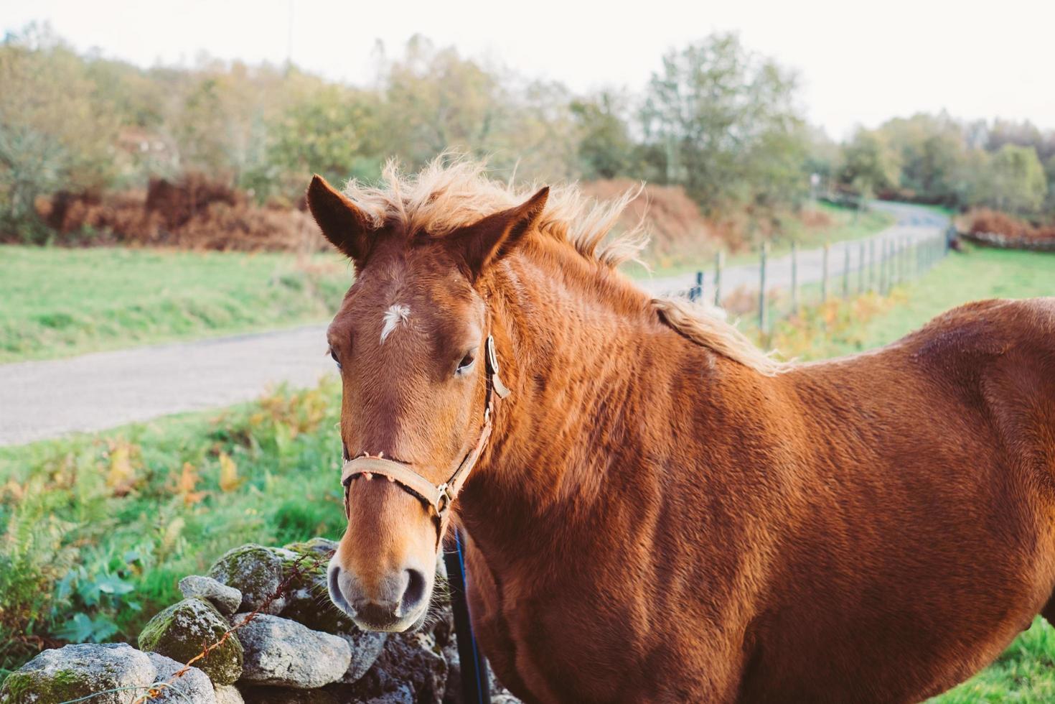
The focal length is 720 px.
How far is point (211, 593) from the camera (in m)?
2.94
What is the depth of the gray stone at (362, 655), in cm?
315.8
